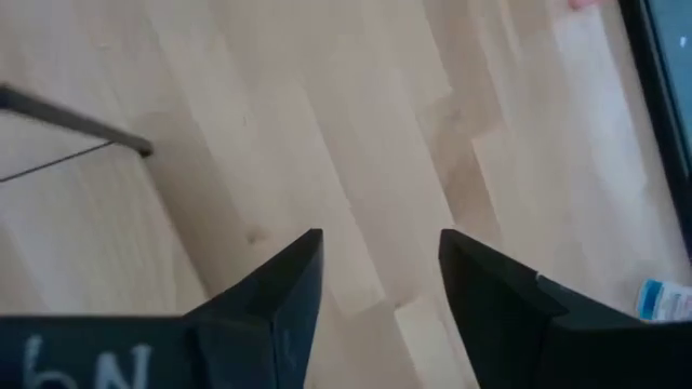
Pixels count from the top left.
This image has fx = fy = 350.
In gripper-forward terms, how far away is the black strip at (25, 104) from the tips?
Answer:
roughly 0.027 metres
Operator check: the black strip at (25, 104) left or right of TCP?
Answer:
left
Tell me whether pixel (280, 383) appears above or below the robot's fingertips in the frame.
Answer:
below
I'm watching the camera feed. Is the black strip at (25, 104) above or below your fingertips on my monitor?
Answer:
above
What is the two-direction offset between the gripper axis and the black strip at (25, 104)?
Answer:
left 0.121 metres and up 0.043 metres
